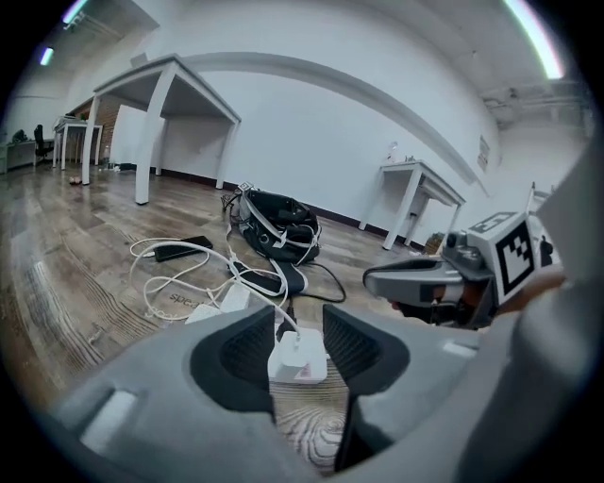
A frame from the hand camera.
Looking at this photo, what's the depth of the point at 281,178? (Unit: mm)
1393 mm
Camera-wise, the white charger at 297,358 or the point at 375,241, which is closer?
the white charger at 297,358
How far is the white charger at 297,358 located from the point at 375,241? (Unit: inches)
52.1 in
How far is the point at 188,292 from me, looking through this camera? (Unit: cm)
24.1 cm
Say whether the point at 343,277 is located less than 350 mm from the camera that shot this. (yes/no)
no
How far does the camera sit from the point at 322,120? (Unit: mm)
1180 mm
